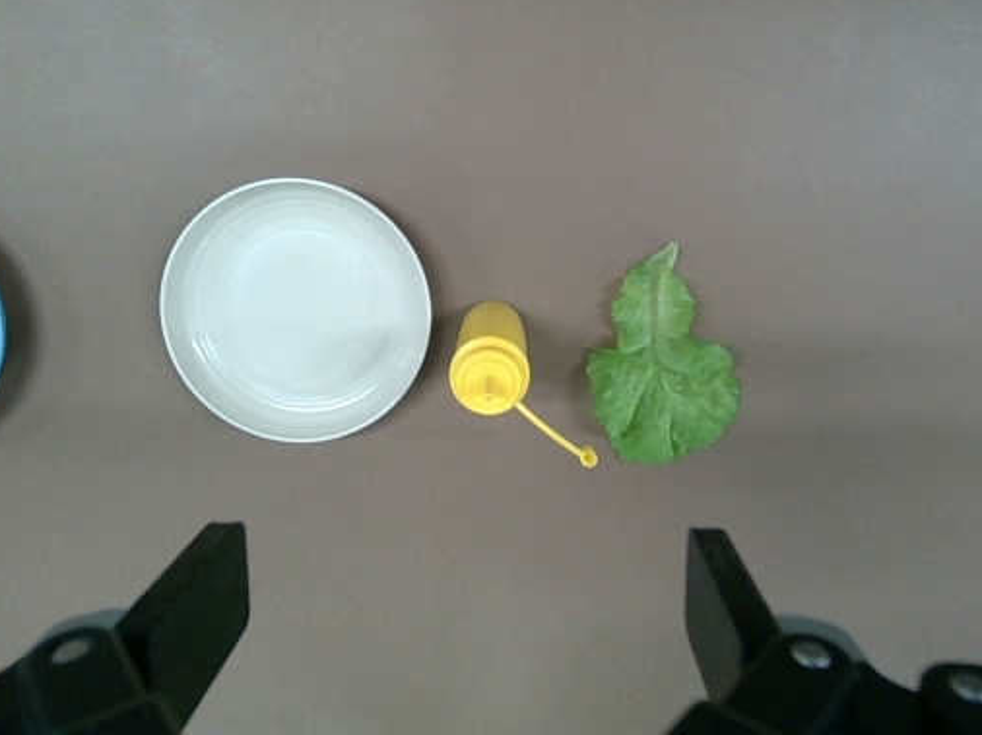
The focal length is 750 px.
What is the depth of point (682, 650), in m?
0.62
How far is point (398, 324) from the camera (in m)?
0.57
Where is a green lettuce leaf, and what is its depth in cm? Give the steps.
Pixel: (666, 390)
Endpoints: (620, 296), (693, 448)
Size in the image = √((693 − 620)² + (448 − 296)²) = 169 px
Real size ≈ 13.6 cm
Depth = focal length × real size ÷ size in the image = 750 × 13.6 ÷ 169 = 60.4 cm
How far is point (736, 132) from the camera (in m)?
0.57
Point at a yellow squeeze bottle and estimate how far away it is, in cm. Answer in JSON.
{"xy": [490, 371], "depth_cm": 43.3}
